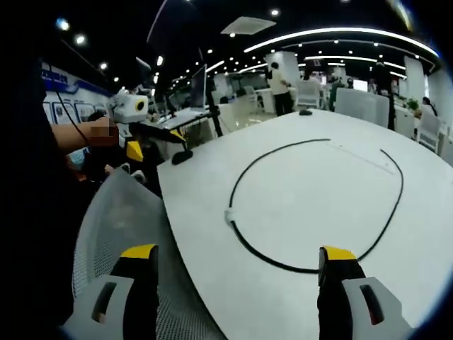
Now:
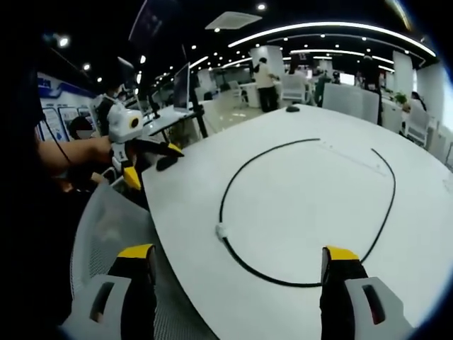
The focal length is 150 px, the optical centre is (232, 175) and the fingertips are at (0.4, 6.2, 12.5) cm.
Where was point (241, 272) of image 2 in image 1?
[247, 255]
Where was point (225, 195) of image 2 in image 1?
[236, 185]
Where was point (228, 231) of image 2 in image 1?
[236, 216]
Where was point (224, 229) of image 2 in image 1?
[232, 213]
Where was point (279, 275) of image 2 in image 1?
[285, 260]
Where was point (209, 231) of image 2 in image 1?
[219, 216]
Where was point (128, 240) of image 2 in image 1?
[139, 227]
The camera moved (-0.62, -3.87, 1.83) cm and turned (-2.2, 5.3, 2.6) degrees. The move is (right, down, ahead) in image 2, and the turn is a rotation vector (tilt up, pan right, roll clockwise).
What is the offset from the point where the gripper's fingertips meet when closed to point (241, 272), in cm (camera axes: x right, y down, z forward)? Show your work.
Match in image 1: (247, 255)
Lens distortion: too large to triangulate
Depth ≈ 21.4 cm
Right of the camera ≈ 1.5 cm
Down from the camera ≈ 16.3 cm
From the fingertips = (right, down, depth) - fingertips = (1.5, 16.3, 21.4) - (0.4, 6.2, 12.5) = (1.1, 10.1, 8.9) cm
Between the fingers? no
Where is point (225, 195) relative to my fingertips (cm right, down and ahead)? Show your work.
Match in image 1: (236, 185)
Lens distortion: small
Corrected for the turn = (236, 185) rotated by (2.2, -5.3, -2.6) degrees = (222, 179)
Shift in y = 179 - 195 = -16 px
Pixels from centre = 179 - 175 = 4 px
Depth = (focal length * move down - pixels from centre * move ahead) / shift = (150 * (-3.87) - 4 * 1.83) / (-16) = (-580.5 - 7.32) / (-16) = -587.82 / (-16) = 36.7 cm
Right of the camera = (x - centre x) * depth / focal length = (225 - 232) * 36.7 / 150 = -1.7 cm
Down from the camera = (y - centre y) * depth / focal length = (195 - 175) * 36.7 / 150 = 4.9 cm
From the fingertips = (right, down, depth) - fingertips = (-1.7, 4.9, 36.7) - (0.4, 6.2, 12.5) = (-2.1, -1.3, 24.2) cm
Between the fingers? no
